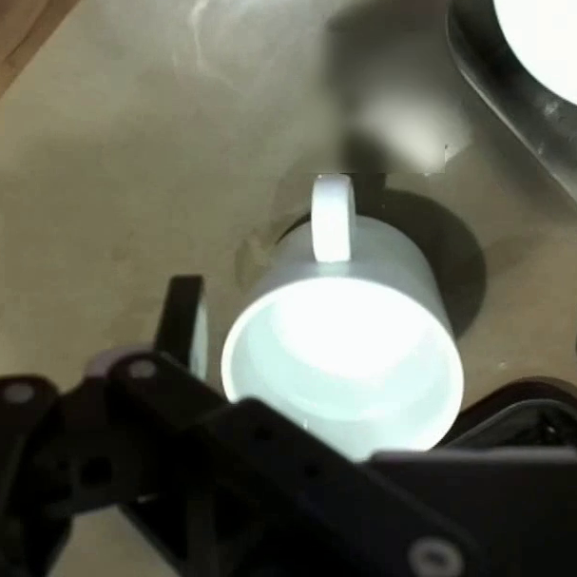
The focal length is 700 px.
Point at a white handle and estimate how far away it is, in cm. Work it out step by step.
Location: (333, 200)
Opposite edges: (333, 174), (333, 262)
Size in pixels = 262 - 174 = 88 px
Real size ≈ 3.2 cm
Depth = focal length * real size / size in pixels = 700 * 3.2 / 88 = 25.5 cm
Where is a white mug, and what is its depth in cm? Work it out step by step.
Location: (341, 350)
Opposite edges: (265, 274), (462, 385)
Size in pixels = sqrt((462 - 265)^2 + (385 - 274)^2) = 226 px
Real size ≈ 8.2 cm
Depth = focal length * real size / size in pixels = 700 * 8.2 / 226 = 25.4 cm
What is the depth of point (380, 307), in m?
0.253
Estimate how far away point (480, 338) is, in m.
0.324
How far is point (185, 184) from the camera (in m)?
0.312
